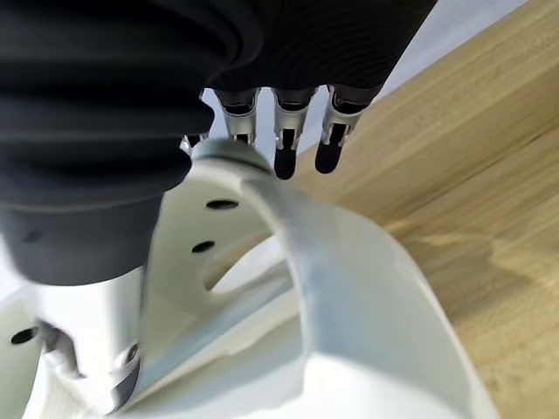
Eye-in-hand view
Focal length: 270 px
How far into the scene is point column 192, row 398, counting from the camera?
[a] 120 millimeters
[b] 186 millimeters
a
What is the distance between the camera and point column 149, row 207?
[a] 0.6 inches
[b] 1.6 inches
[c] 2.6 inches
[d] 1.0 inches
c
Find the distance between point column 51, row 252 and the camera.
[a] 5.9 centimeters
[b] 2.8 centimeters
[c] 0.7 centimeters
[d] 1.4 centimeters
a
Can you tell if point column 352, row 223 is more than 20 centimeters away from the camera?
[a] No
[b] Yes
a
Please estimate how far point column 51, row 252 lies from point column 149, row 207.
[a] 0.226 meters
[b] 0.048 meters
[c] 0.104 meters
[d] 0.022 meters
d
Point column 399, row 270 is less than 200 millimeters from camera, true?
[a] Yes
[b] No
a
